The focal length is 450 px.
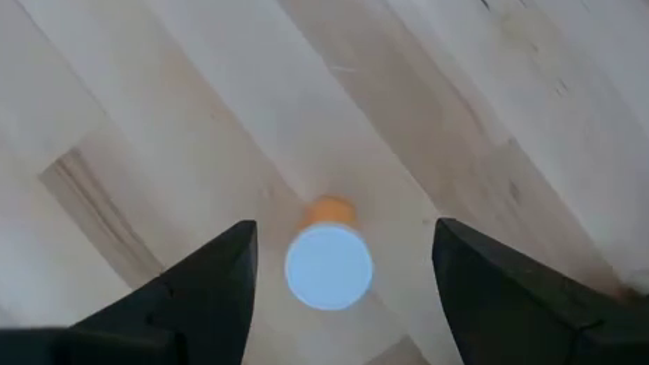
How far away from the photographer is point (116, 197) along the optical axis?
198mm

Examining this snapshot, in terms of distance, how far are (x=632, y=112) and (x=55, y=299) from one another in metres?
0.267

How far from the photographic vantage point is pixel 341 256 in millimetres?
136

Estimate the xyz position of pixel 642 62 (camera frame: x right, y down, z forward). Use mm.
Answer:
(129, -49, 186)

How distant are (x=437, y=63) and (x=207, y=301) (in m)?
0.151

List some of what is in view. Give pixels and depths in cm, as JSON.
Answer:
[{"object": "orange bottle", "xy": [327, 258], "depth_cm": 13.6}]

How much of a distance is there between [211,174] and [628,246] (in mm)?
182

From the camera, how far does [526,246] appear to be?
0.199 metres

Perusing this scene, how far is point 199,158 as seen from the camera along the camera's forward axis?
19.5 centimetres

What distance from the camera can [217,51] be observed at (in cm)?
18.8

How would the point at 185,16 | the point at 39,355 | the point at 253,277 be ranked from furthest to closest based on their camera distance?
the point at 185,16 → the point at 253,277 → the point at 39,355

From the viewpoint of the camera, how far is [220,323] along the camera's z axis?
2.95 inches

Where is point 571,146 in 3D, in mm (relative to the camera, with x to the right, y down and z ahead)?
(103, -15, 192)

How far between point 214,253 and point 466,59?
145 mm

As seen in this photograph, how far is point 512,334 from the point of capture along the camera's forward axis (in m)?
0.075

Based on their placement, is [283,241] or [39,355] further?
[283,241]

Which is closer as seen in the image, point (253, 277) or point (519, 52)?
point (253, 277)

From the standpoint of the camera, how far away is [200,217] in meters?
0.199
